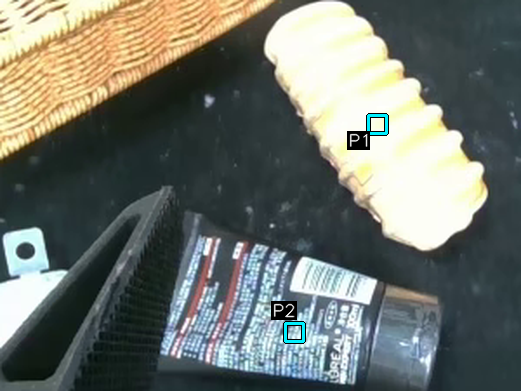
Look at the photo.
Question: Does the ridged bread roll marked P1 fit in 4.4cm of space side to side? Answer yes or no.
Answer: No

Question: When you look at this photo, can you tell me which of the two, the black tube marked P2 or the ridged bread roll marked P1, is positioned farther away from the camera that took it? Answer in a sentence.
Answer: The ridged bread roll sits farther back.

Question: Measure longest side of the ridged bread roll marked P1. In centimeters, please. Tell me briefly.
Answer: Probably 14.3cm.

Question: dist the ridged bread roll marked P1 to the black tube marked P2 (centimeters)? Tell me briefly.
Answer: Roughly 11.0cm.

